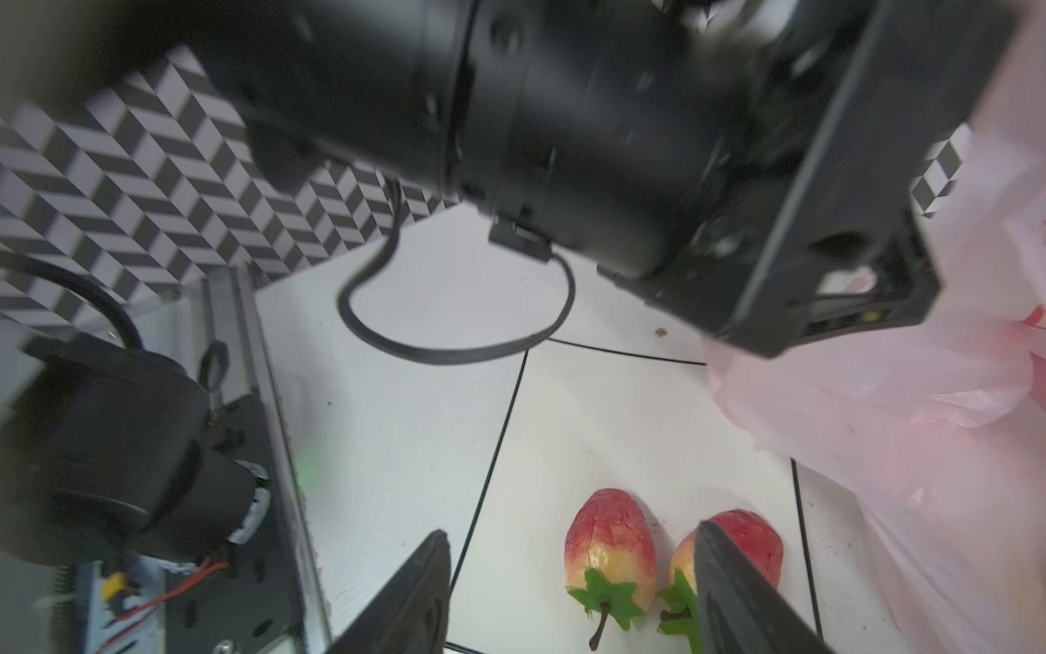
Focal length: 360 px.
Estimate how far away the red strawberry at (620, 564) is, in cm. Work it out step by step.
Actual size ~ 5.2 cm
Opposite edges: (565, 576), (655, 557)
Size in pixels = sqrt((655 - 565)**2 + (576 - 557)**2) = 92 px
Distance from the camera = focal length * actual size / size in pixels = 360 * 5.2 / 92 = 20.3 cm
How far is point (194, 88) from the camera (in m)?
0.345
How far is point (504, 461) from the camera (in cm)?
28.4
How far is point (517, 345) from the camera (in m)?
0.347
